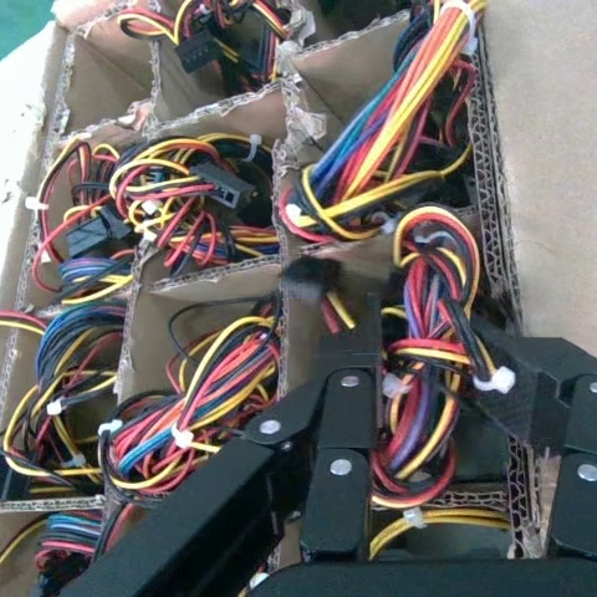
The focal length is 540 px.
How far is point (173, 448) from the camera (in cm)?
19.3
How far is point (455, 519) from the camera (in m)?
0.16
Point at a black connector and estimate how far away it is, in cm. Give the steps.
Location: (200, 52)
Edge pixels: (181, 61), (216, 40)
Size in the image = √((216 - 181)² + (61 - 40)²) = 41 px
Actual size ≈ 2.2 cm
Distance from the camera = focal length · actual size / size in the image = 540 · 2.2 / 41 = 29.0 cm
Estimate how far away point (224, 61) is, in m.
0.31
